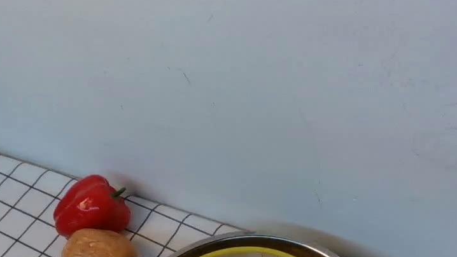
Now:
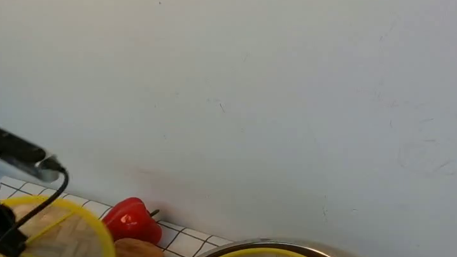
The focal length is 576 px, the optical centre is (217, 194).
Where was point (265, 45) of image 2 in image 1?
[240, 4]
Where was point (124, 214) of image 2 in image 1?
[83, 198]
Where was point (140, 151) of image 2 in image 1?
[98, 121]
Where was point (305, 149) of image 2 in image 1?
[296, 129]
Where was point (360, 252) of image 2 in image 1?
[362, 242]
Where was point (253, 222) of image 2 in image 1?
[235, 203]
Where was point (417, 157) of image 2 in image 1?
[436, 146]
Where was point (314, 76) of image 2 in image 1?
[305, 44]
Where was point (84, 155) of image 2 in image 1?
[35, 122]
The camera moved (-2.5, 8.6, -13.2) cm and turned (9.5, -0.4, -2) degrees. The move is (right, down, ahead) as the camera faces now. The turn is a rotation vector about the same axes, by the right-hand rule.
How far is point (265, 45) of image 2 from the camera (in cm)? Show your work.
In image 1: (240, 4)
Lens distortion: small
Without the rotation = (240, 4) rotated by (-9.5, 0.4, 2) degrees = (248, 106)
Disparity in y = 106 − 45 = 61 px
Pixels from centre = 106 − 194 = -88 px
Depth = (focal length × move down − pixels from centre × move ahead) / disparity = (576 × 8.6 − (-88) × (-13.2)) / 61 = (4953.6 − 1161.6) / 61 = 3792 / 61 = 62.2 cm
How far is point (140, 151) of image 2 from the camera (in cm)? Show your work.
In image 1: (98, 121)
Lens distortion: small
Without the rotation = (98, 121) rotated by (-9.5, 0.4, 2) degrees = (104, 213)
Disparity in y = 213 − 151 = 62 px
Pixels from centre = 213 − 194 = 19 px
Depth = (focal length × move down − pixels from centre × move ahead) / disparity = (576 × 8.6 − 19 × (-13.2)) / 62 = (4953.6 − (-250.8)) / 62 = 5204.4 / 62 = 83.9 cm
